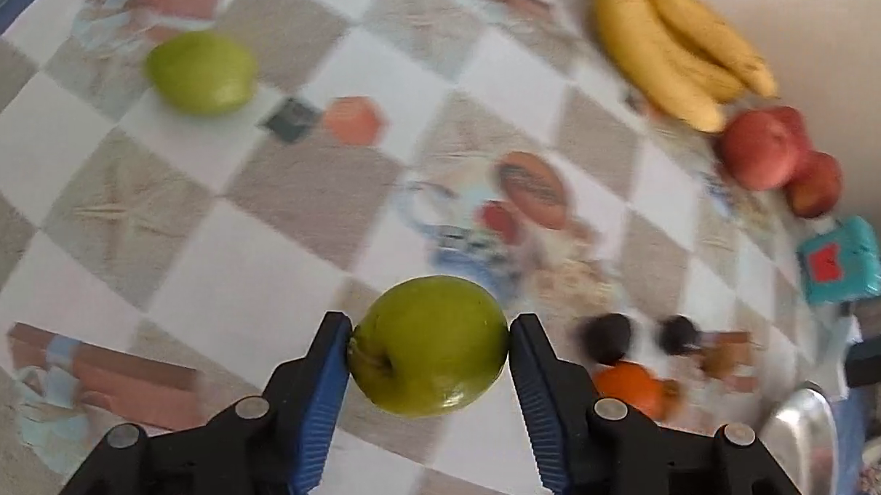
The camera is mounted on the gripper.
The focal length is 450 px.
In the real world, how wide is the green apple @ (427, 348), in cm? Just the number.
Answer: 4.1
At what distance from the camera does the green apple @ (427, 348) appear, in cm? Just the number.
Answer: 10.0
